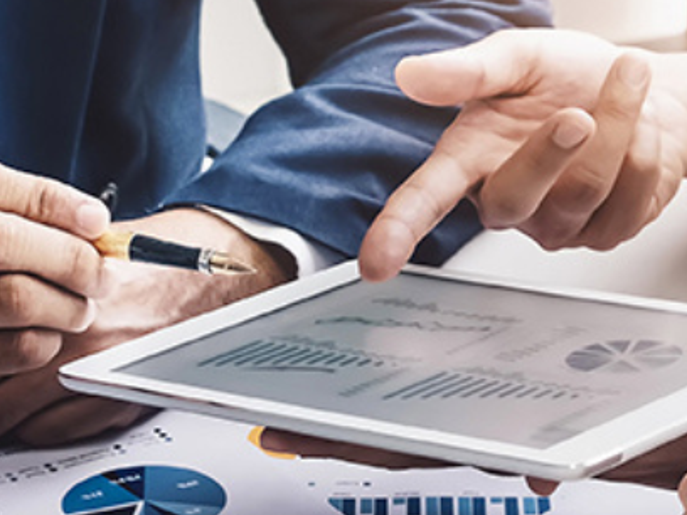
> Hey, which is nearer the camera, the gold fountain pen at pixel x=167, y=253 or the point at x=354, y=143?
The gold fountain pen at pixel x=167, y=253.
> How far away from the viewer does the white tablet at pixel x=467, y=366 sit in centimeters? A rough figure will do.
77 centimeters.
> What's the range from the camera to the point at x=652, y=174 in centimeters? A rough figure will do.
95 centimeters.
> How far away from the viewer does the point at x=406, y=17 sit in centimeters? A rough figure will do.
110 centimeters.
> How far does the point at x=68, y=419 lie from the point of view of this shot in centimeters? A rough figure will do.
87 centimeters.
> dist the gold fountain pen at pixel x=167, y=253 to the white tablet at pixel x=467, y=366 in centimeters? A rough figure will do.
12 centimeters.
